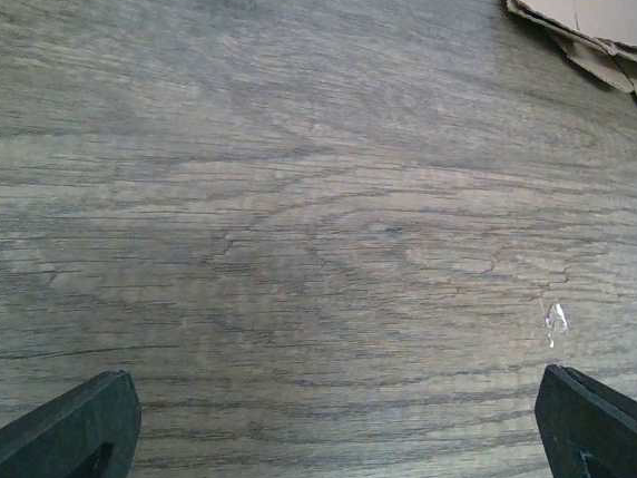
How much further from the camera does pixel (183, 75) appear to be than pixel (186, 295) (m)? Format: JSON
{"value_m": 0.037}
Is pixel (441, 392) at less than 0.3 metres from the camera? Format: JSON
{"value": true}
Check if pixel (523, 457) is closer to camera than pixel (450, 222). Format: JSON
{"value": true}
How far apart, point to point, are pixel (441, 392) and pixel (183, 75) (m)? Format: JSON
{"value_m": 0.179}
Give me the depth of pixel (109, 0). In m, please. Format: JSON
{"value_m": 0.205}
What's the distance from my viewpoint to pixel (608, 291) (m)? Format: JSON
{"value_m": 0.222}
